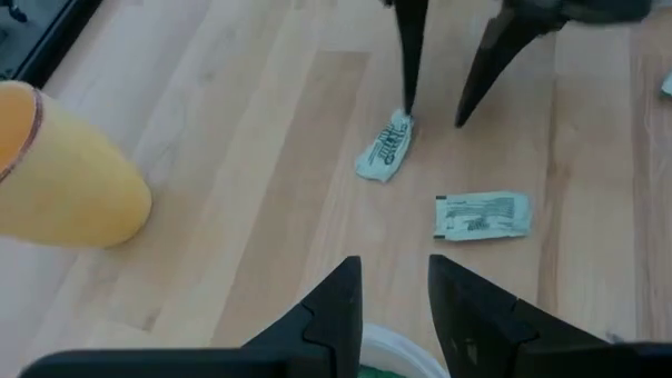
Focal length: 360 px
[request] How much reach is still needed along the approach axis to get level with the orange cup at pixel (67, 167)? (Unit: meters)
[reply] about 0.102 meters
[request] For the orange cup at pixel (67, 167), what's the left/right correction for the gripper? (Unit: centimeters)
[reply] left by 17.8 centimeters
